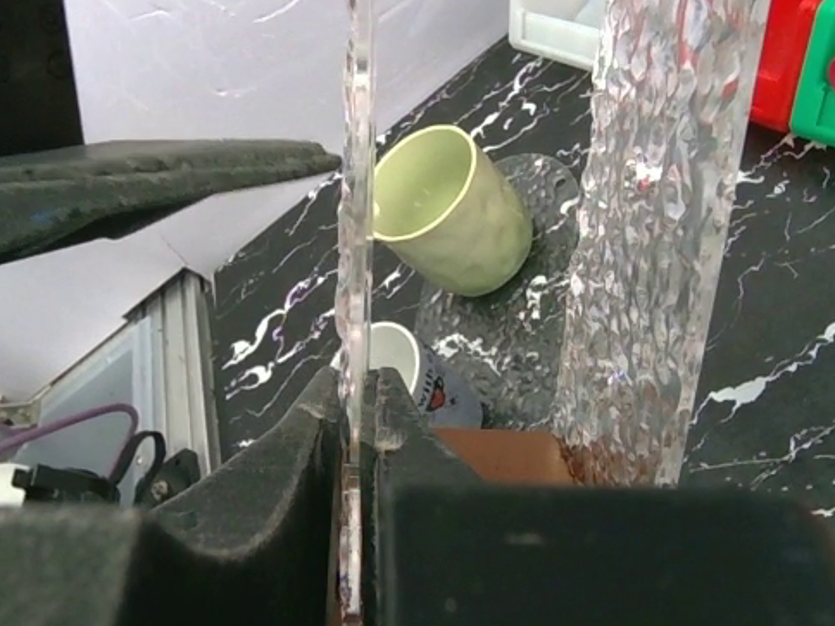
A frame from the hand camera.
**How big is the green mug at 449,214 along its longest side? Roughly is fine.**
Around 5 inches, longest side.

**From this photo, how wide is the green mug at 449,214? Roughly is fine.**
Somewhere near 3 inches.

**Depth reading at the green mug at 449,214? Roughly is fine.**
17 inches from the camera.

